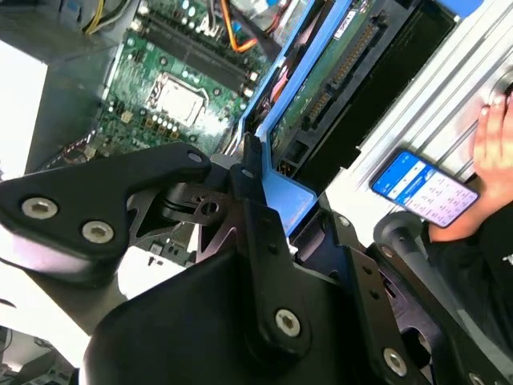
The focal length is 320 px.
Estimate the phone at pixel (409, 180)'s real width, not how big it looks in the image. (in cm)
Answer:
Approx. 7.9 centimeters.
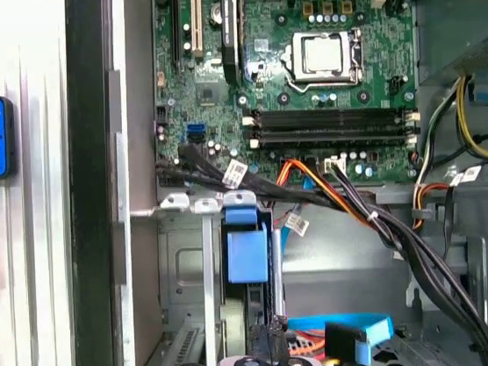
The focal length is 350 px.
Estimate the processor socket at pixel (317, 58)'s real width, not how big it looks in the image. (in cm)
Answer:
Approx. 4.9 centimeters.
